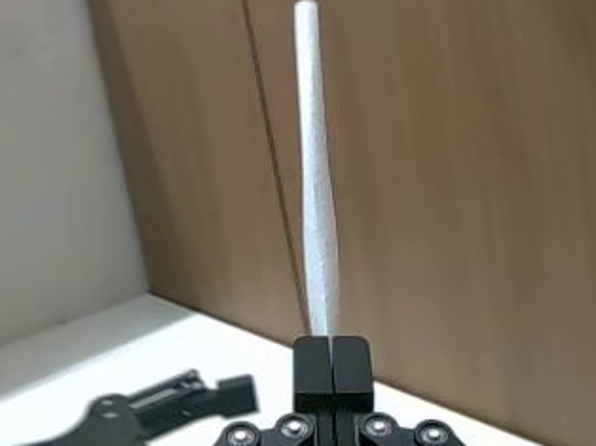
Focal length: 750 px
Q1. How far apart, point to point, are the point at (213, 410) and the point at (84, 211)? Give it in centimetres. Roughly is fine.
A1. About 64 cm

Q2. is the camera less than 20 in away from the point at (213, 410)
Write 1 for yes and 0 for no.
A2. 1

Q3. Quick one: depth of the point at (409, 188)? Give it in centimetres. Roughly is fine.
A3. About 50 cm

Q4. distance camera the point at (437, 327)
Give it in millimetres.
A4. About 520 mm

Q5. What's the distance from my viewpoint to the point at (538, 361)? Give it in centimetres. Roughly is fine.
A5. About 46 cm

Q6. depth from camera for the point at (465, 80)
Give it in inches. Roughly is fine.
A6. About 17 in

